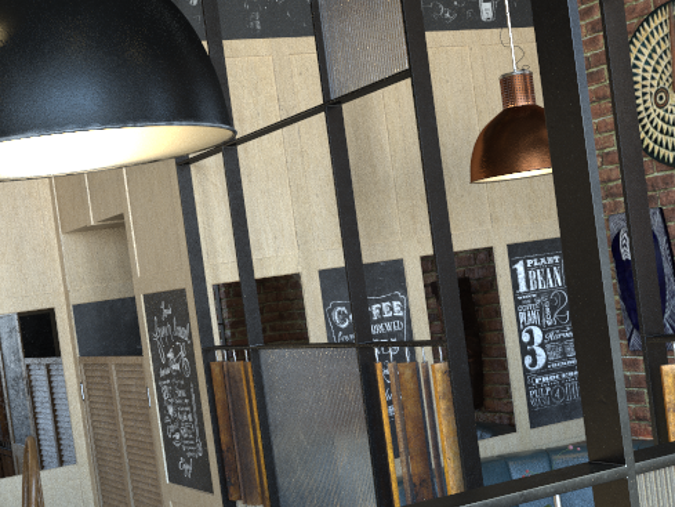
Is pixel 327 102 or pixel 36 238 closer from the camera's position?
pixel 327 102

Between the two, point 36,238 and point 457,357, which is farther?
point 36,238

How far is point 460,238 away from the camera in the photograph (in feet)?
16.1

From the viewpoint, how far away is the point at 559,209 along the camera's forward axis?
1125 mm

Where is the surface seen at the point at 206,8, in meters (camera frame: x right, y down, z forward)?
(-0.43, -0.79, 3.99)

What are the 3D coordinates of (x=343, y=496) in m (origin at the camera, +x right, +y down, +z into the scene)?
(0.02, 0.72, 3.57)

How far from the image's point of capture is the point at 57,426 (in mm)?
5774

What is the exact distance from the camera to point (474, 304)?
16.2ft

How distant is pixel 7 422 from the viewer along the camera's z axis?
5665 millimetres

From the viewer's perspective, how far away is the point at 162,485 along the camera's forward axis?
16.1 ft

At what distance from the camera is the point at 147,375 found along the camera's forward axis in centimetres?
491

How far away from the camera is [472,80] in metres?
5.00

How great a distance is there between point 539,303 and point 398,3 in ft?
7.64

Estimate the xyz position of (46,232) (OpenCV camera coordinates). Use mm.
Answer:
(-1404, -99, 5816)

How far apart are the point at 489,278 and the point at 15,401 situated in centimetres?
234

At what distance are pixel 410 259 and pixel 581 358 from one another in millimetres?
3674

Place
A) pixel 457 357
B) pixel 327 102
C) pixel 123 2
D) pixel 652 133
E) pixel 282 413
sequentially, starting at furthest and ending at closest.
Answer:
pixel 652 133
pixel 282 413
pixel 327 102
pixel 457 357
pixel 123 2

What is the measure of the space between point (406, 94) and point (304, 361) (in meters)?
1.54

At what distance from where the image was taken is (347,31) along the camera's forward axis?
3237 mm

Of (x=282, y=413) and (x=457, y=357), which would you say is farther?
(x=282, y=413)

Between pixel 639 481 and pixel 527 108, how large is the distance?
281 cm

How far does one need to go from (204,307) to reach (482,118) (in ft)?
4.74

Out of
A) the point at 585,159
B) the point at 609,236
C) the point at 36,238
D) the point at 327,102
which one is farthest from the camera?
the point at 36,238
